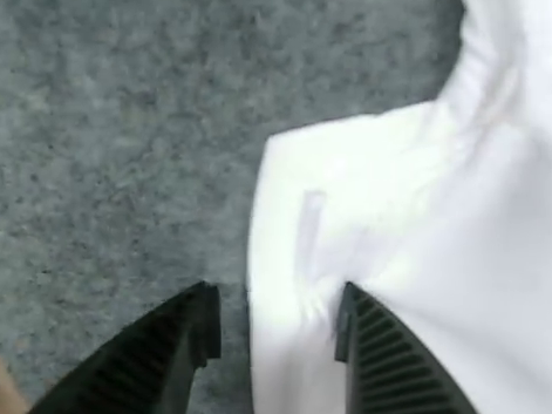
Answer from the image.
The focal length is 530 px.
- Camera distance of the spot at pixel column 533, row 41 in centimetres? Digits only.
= 9.2
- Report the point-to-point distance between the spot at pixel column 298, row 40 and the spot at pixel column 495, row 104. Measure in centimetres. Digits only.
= 3.7
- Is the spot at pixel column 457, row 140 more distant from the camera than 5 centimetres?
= Yes
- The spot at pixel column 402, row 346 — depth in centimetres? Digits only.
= 10.3
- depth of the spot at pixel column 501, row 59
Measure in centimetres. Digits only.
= 9.4
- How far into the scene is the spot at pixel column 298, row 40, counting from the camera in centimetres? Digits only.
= 9.4
